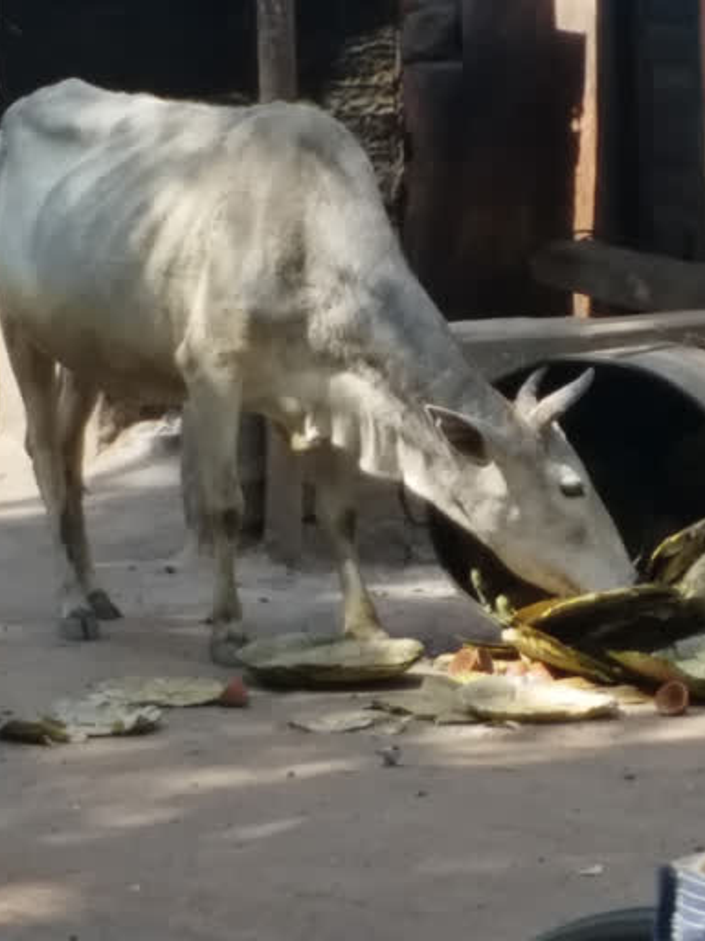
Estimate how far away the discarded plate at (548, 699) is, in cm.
960.2
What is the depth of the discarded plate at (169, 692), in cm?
997.5
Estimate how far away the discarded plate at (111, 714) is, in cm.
954.8
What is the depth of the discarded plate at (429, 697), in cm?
973.8
